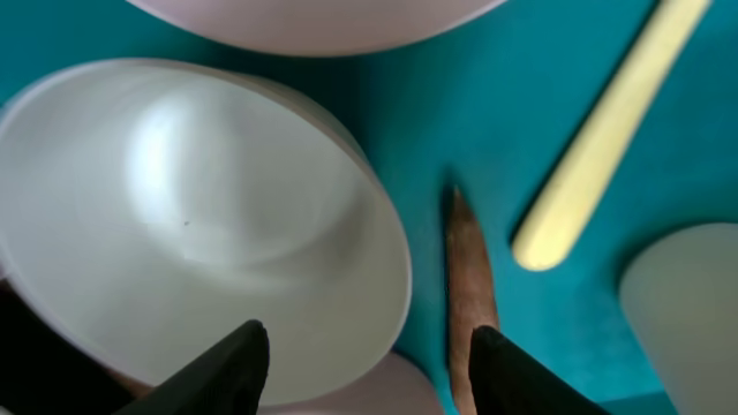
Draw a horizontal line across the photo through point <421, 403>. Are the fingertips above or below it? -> Above.
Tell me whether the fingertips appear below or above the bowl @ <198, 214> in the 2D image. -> Below.
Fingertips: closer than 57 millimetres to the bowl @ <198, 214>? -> Nope.
